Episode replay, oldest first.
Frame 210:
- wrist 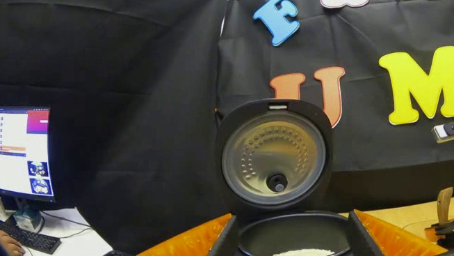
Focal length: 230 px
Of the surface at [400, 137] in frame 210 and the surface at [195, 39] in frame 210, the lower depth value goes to the surface at [400, 137] in frame 210.
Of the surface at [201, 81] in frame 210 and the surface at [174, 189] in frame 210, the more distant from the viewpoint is the surface at [201, 81] in frame 210.
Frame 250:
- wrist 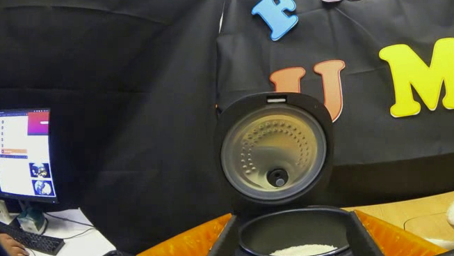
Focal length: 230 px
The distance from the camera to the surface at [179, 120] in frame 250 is 950 mm.
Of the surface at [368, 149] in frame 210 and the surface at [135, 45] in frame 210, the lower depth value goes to the surface at [368, 149] in frame 210.
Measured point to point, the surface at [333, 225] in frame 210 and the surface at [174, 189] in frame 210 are 703 mm apart.
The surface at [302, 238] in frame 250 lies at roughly 361 mm from the camera.
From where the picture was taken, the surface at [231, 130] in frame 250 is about 361 mm away.
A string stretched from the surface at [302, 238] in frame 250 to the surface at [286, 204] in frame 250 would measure 88 mm.
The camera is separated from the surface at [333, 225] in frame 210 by 326 mm.
